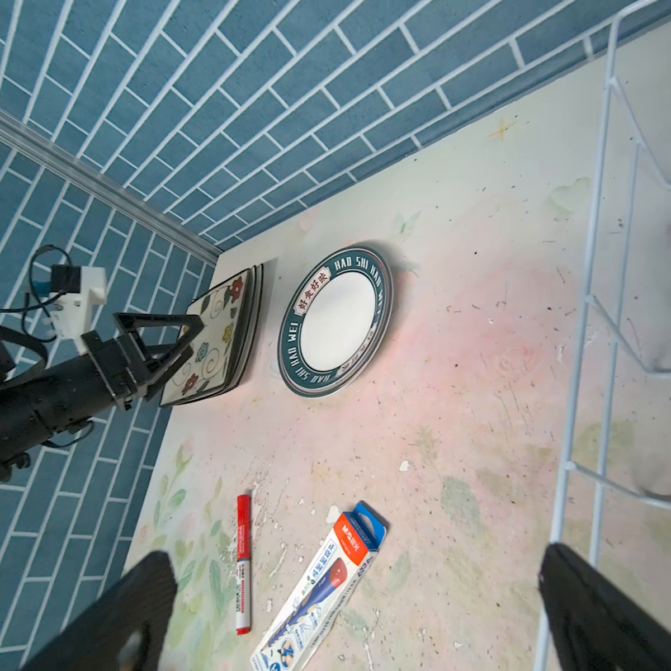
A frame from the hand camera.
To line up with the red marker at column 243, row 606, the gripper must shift left.
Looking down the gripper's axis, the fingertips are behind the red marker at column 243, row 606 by 8 inches.
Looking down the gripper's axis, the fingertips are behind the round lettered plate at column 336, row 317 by 17 inches.
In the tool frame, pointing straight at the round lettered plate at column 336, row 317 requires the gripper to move down.
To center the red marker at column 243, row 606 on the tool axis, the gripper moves 5 inches left and 14 inches down.
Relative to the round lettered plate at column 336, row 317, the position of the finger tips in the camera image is lower.
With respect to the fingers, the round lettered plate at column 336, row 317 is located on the left.
